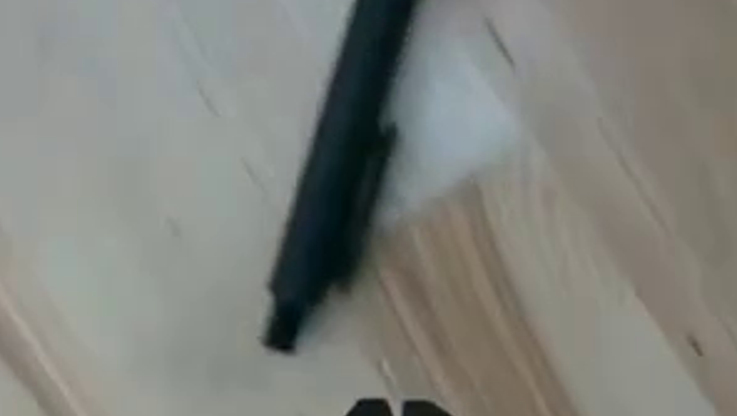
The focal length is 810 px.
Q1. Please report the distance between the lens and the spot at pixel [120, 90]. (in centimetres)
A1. 14.7

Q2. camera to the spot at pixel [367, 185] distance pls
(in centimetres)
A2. 14.0

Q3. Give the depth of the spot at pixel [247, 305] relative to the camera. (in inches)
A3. 5.6

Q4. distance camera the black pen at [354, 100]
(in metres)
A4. 0.140

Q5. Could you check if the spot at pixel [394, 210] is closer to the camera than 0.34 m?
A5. Yes.

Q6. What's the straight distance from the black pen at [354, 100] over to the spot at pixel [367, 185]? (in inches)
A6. 0.6

